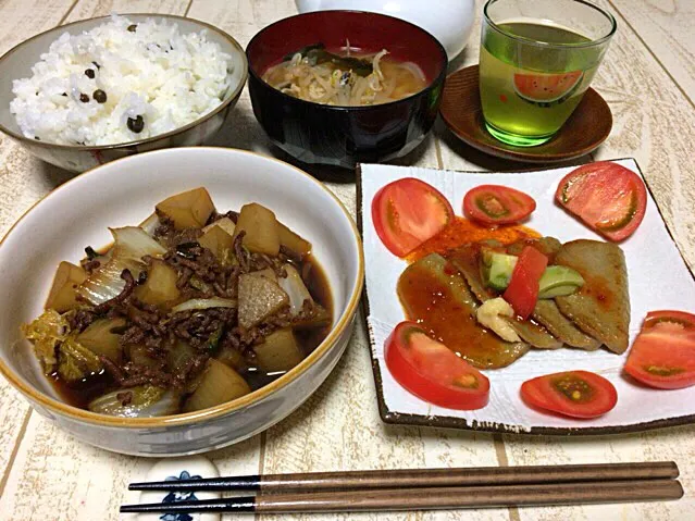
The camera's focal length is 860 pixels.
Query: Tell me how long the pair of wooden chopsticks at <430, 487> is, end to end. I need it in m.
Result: 0.225 metres
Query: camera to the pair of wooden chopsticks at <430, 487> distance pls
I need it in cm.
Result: 34.6 centimetres
